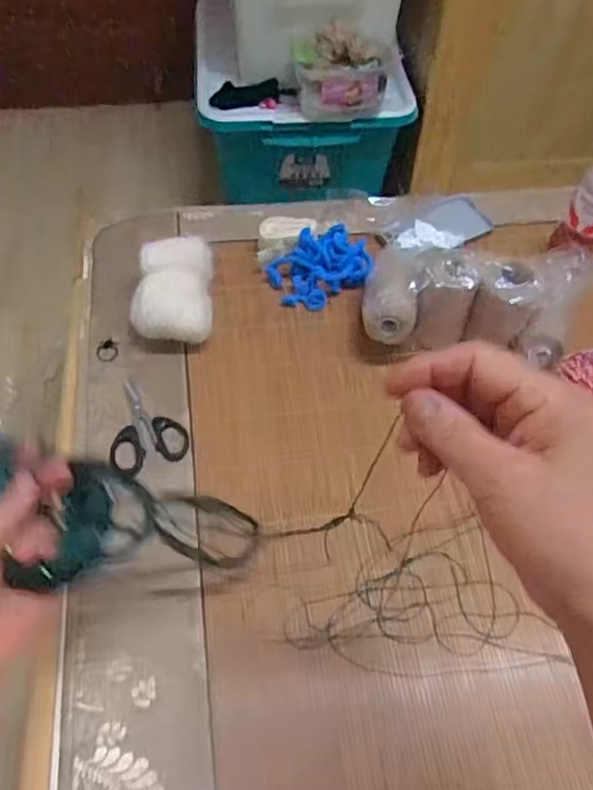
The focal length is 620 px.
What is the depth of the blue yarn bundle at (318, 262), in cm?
74.8
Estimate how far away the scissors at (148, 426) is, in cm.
63.9
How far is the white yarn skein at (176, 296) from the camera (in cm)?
69.7
